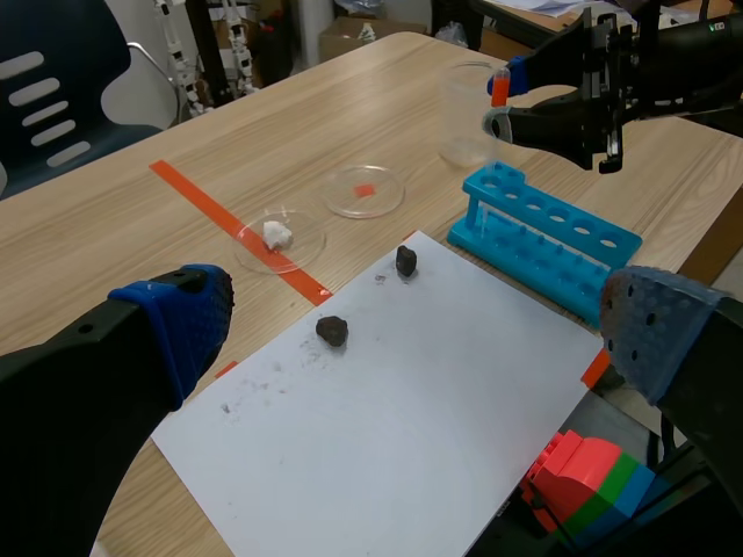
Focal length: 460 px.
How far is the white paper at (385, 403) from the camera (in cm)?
35.0
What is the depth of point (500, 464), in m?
0.305
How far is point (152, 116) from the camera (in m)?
1.812
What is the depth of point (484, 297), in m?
0.404
